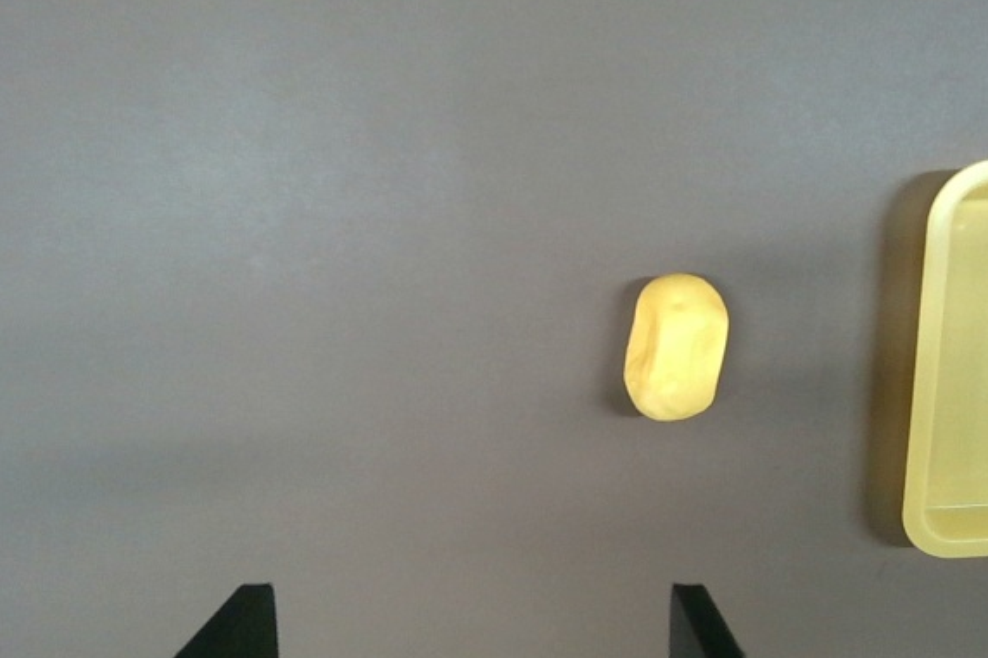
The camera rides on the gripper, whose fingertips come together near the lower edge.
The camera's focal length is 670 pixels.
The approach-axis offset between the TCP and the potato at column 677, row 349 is twenty-six centimetres.
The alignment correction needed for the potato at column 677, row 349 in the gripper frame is eleven centimetres to the right and six centimetres up.
